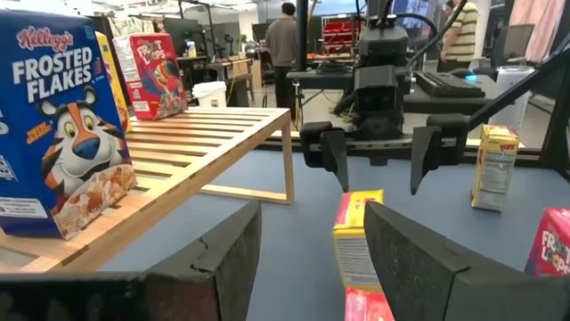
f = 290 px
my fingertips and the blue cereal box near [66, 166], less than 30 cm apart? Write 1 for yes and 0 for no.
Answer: 1
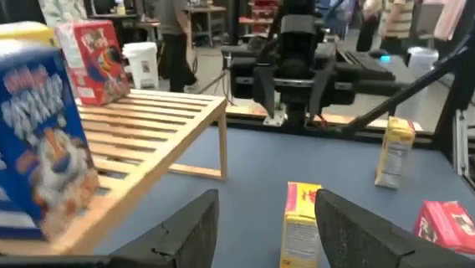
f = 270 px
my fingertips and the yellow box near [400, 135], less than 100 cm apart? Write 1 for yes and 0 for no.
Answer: 1
